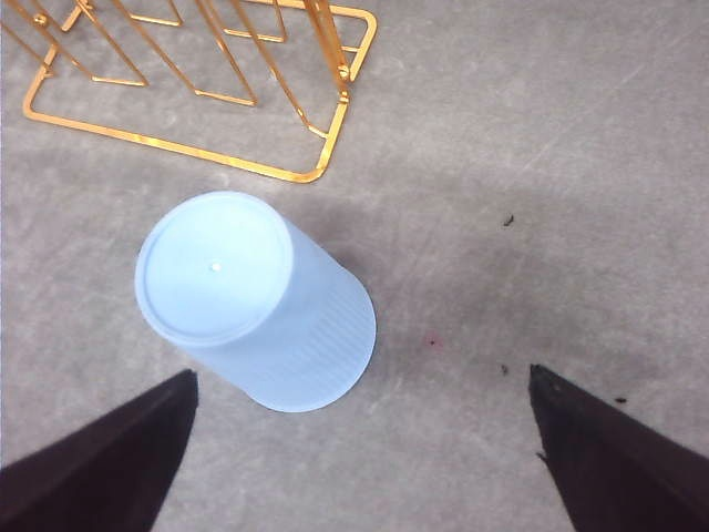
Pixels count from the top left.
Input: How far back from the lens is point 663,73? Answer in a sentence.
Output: The range from the camera to point 663,73 is 11.4 inches.
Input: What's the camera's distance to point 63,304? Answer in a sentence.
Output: Relative to the camera, point 63,304 sits at a depth of 11.8 inches.
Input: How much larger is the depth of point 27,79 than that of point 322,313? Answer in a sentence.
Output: Along the optical axis, point 27,79 lies beyond point 322,313 by 6.6 inches.
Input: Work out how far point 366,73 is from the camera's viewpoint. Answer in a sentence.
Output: Measured from the camera, point 366,73 is 12.6 inches away.
